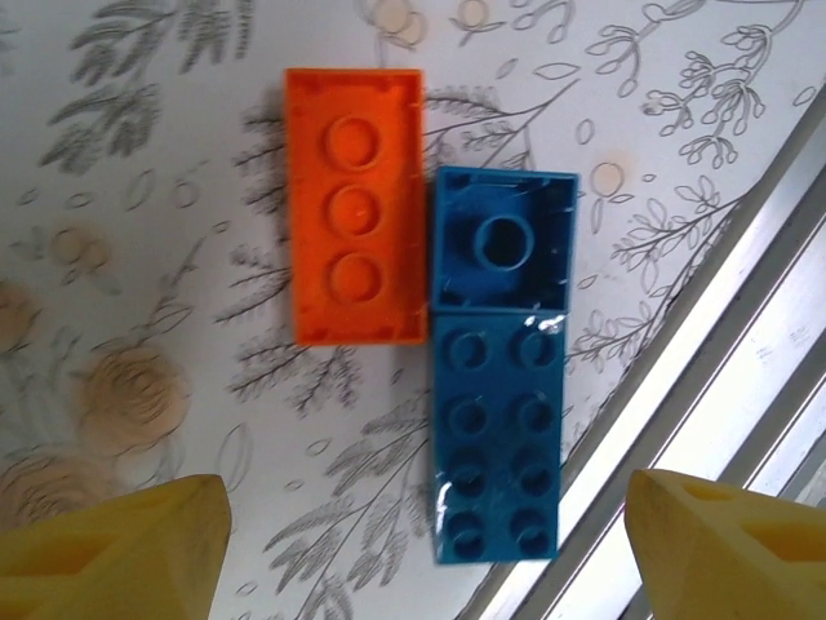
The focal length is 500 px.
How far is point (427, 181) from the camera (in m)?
0.130
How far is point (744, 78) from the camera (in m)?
0.132
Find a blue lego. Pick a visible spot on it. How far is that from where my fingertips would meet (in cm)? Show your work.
Where the fingertips would meet: at (427, 494), depth: about 9.4 cm
Blue lego: at (503, 246), depth: about 11.6 cm
Forward = object depth - fingertip depth = 11.6 - 9.4 = 2.2 cm
Right of the fingertips: about 1.8 cm
Down from the fingertips: about -4.9 cm
Straight-line distance = sqrt(forward^2 + right^2 + down^2) = sqrt(2.2^2 + 1.8^2 + (-4.9)^2) = 5.7 cm
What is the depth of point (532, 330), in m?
0.116
